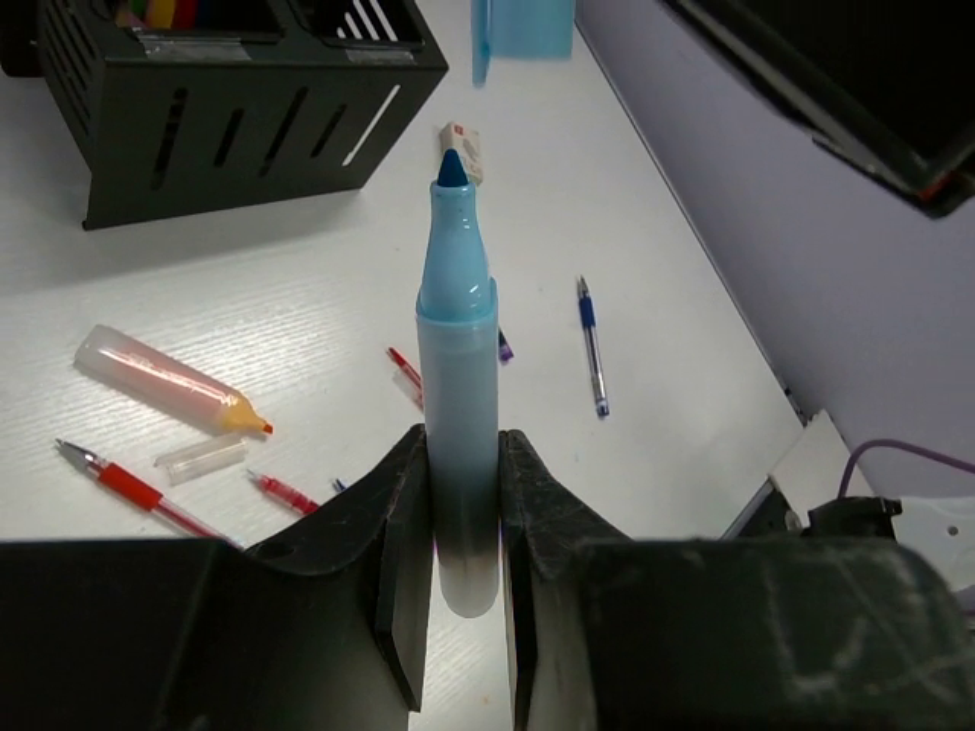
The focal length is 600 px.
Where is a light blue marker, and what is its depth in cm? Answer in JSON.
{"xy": [459, 290], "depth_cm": 10.0}
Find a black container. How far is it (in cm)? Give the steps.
Pixel: (282, 99)
Edge pixels: (63, 114), (415, 114)
Size in the image = 415 - 63 = 352 px
Real size ≈ 19.4 cm
Depth = focal length × real size / size in the image = 600 × 19.4 / 352 = 33.1 cm
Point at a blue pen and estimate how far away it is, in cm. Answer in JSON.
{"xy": [587, 311], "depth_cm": 54.6}
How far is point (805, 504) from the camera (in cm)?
65.1
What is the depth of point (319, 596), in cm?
4.5
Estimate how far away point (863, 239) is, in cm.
67.0
